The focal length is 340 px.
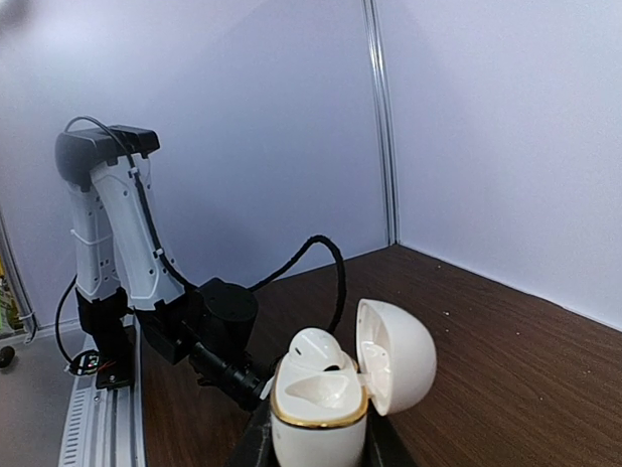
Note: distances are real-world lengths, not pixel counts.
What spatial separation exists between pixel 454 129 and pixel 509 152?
0.159 m

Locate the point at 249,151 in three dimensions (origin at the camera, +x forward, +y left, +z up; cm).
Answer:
(78.0, 14.6, 19.3)

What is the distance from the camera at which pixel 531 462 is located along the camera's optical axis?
25.2cm

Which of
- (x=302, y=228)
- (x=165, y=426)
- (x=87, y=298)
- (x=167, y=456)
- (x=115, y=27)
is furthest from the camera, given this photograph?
(x=302, y=228)

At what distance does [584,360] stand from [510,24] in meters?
0.607

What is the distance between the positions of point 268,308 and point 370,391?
0.621 meters

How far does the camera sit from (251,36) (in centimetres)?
71.7

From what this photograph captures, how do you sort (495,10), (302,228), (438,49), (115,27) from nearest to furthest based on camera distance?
(495,10)
(115,27)
(438,49)
(302,228)

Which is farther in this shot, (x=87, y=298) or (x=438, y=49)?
(x=438, y=49)

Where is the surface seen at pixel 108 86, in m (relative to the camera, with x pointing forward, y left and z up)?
(0.601, 0.439, 0.318)

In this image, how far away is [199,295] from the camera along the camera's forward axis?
13.03 inches

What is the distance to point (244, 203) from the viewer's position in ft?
2.628

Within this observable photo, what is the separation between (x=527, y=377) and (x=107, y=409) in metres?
0.604

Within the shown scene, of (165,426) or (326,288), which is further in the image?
(326,288)

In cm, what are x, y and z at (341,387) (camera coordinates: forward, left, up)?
(7.7, -0.7, -3.7)

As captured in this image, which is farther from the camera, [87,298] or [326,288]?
[326,288]

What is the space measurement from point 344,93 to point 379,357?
2.889 feet

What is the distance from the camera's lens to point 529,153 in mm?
547

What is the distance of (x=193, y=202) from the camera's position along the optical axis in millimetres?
747

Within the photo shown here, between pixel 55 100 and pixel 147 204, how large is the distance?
48.8 cm

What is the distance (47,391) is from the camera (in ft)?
1.380

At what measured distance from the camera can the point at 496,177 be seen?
2.084 ft

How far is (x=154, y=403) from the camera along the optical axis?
420 millimetres
